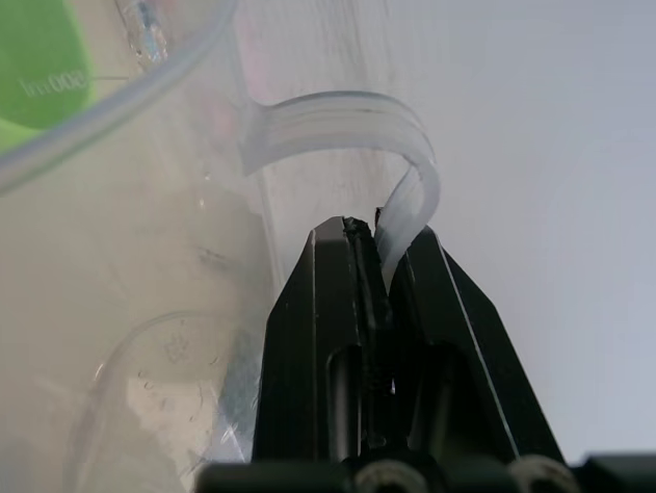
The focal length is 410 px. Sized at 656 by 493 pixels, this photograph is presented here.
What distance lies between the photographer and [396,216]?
0.07 meters

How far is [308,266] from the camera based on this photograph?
6.9cm

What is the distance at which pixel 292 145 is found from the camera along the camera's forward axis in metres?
0.07

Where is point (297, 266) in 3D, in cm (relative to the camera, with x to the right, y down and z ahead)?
(-0.5, 0.4, 7.3)

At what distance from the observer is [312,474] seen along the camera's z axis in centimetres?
4.7

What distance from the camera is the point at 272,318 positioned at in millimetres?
68

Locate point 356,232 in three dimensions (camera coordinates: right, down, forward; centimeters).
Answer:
(0.5, -0.2, 7.0)

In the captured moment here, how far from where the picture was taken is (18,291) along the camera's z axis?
0.432 feet

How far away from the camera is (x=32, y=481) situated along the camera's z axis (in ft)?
0.40

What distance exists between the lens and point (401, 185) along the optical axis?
67mm

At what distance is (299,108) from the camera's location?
2.62 inches

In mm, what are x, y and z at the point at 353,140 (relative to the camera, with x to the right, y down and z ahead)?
(4, -16, 63)

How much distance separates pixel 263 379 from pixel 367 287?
0.03m

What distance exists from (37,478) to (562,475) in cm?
14.5
